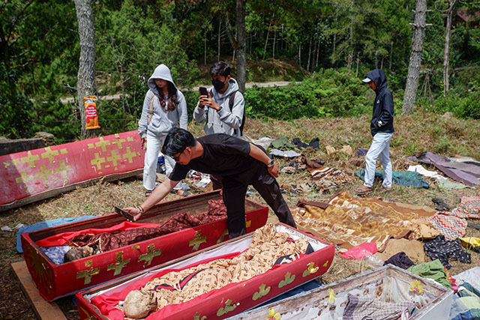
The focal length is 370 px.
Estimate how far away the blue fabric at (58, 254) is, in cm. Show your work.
Edges: (41, 250), (71, 247)
Actual span ≈ 29.3 cm
Apparent span = √((71 − 41)² + (250 − 247)²) = 30 px
Distance from the camera = focal length × actual span / apparent span = 370 × 29.3 / 30 = 361.4 cm
